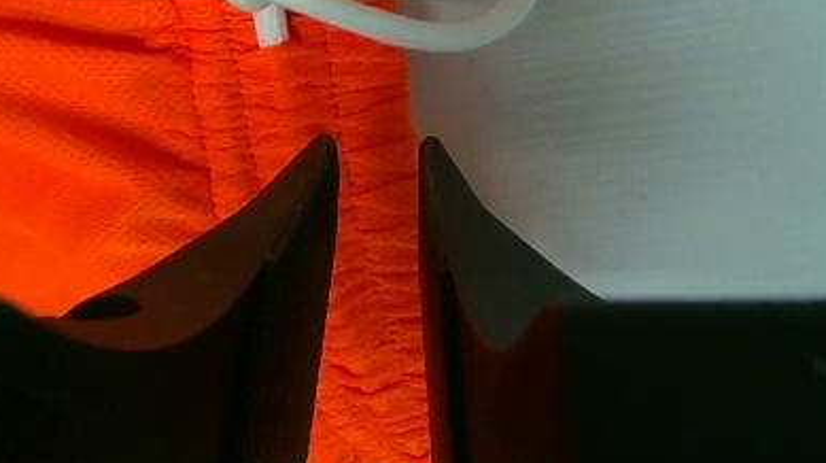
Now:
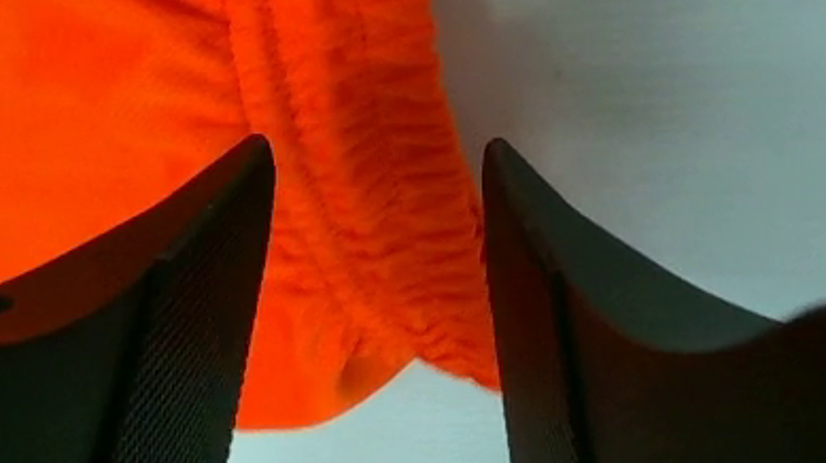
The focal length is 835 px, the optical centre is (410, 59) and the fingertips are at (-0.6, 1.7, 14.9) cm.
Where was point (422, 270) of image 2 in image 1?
[416, 406]
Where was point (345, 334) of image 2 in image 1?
[339, 455]
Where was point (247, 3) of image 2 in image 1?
[228, 150]
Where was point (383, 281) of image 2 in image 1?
[378, 413]
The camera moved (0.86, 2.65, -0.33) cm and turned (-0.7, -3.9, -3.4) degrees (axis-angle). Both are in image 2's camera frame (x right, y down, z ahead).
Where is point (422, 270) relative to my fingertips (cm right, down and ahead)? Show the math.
Same point in image 1: (416, 406)
Lens distortion: small
Without the rotation = (416, 406) rotated by (0.7, 3.9, 3.4) degrees = (452, 396)
Disparity in y = 396 - 270 = 126 px
Pixels from centre = 396 - 59 = 337 px
Depth = (focal length * move down - pixels from centre * move ahead) / disparity = (835 * 2.65 - 337 * (-0.33)) / 126 = (2212.75 - (-111.21)) / 126 = 2323.96 / 126 = 18.4 cm
Right of the camera = (x - centre x) * depth / focal length = (422 - 410) * 18.4 / 835 = 0.3 cm
Down from the camera = (y - centre y) * depth / focal length = (270 - 59) * 18.4 / 835 = 4.6 cm
From the fingertips = (right, down, depth) - fingertips = (0.3, 4.6, 18.4) - (-0.6, 1.7, 14.9) = (0.9, 2.9, 3.5) cm
Between the fingers? no
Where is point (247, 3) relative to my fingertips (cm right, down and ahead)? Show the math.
Same point in image 1: (228, 150)
Lens distortion: small
Without the rotation = (228, 150) rotated by (0.7, 3.9, 3.4) degrees = (282, 129)
Disparity in y = 129 - 3 = 126 px
Pixels from centre = 129 - 59 = 70 px
Depth = (focal length * move down - pixels from centre * move ahead) / disparity = (835 * 2.65 - 70 * (-0.33)) / 126 = (2212.75 - (-23.1)) / 126 = 2235.85 / 126 = 17.7 cm
Right of the camera = (x - centre x) * depth / focal length = (247 - 410) * 17.7 / 835 = -3.5 cm
Down from the camera = (y - centre y) * depth / focal length = (3 - 59) * 17.7 / 835 = -1.2 cm
From the fingertips = (right, down, depth) - fingertips = (-3.5, -1.2, 17.7) - (-0.6, 1.7, 14.9) = (-2.9, -2.9, 2.8) cm
Between the fingers? no
